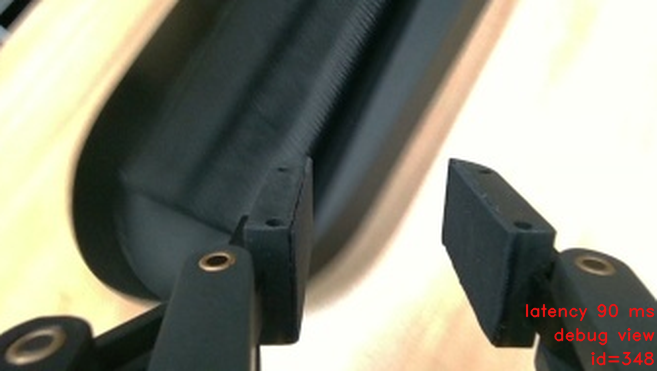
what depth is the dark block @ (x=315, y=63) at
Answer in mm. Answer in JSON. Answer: {"answer_mm": 215}
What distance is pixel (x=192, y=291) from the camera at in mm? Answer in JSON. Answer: {"answer_mm": 63}
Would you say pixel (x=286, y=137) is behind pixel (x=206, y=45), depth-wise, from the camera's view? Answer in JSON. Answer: {"answer": false}
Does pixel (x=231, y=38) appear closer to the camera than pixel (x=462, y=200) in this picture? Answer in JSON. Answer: {"answer": false}
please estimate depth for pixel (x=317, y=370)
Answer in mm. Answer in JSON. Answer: {"answer_mm": 163}
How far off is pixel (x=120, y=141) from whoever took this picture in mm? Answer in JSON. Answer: {"answer_mm": 227}
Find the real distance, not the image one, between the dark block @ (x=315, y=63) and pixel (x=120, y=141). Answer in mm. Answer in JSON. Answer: {"answer_mm": 113}
